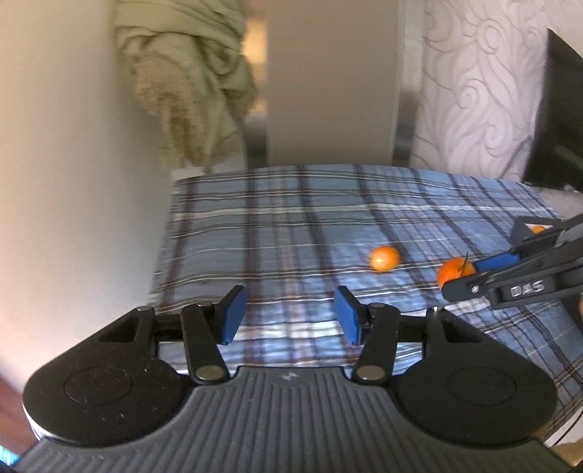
the spot at <234, 95> vs the spot at <146, 100> nearer: The spot at <146, 100>
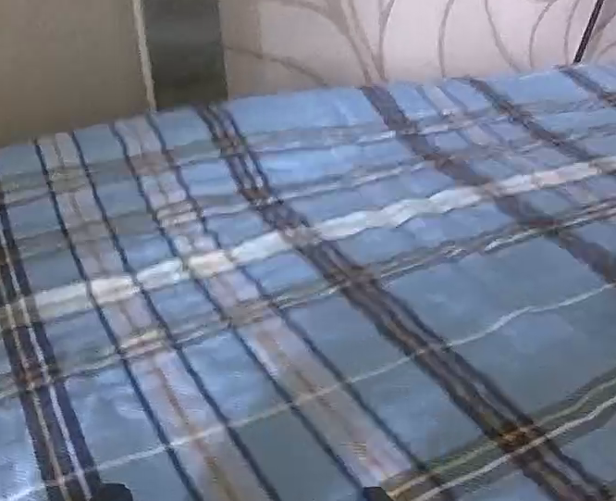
the spot at <385, 437> vs the spot at <104, 29> nearer: The spot at <385, 437>
